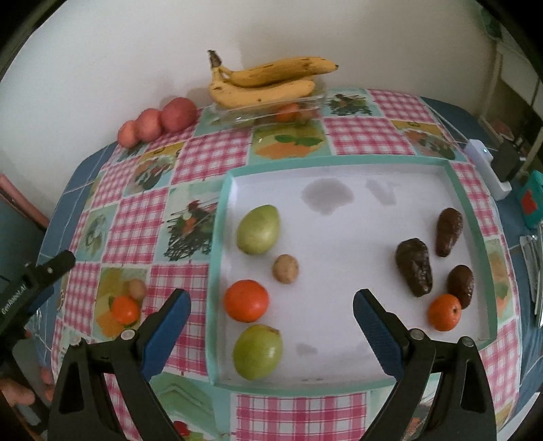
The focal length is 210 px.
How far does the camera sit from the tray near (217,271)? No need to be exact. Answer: About 8 in
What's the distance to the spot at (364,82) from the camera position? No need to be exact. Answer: About 13 in
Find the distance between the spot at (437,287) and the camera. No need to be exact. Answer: About 6 in
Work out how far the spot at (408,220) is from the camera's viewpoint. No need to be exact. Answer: About 8 in
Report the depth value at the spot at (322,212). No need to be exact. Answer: About 9 in
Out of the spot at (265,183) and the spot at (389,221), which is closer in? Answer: The spot at (389,221)
